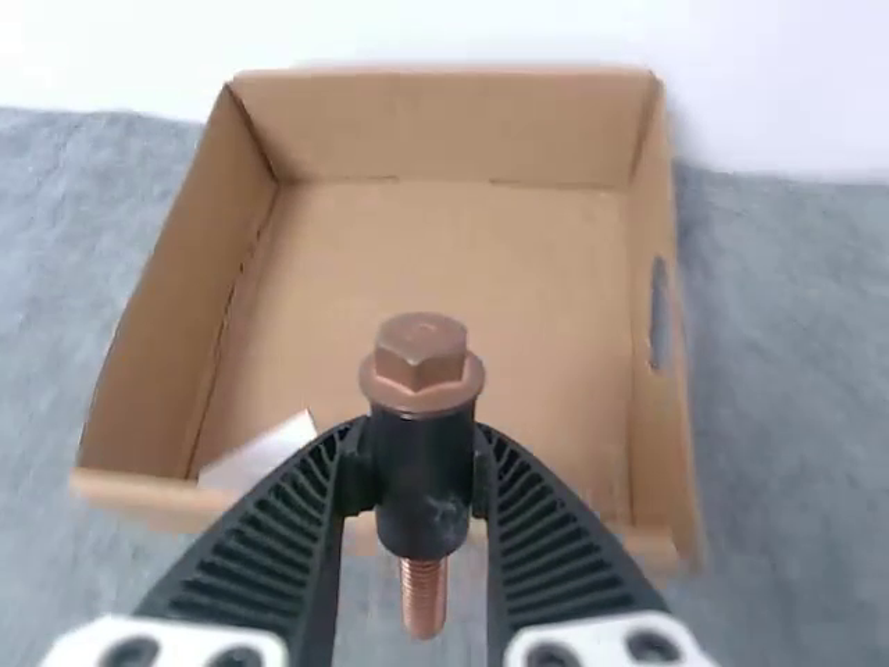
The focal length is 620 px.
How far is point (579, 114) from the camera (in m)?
0.282
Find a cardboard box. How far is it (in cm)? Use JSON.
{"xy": [497, 200], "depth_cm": 32.5}
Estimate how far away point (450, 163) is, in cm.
31.0
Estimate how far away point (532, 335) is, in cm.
28.6
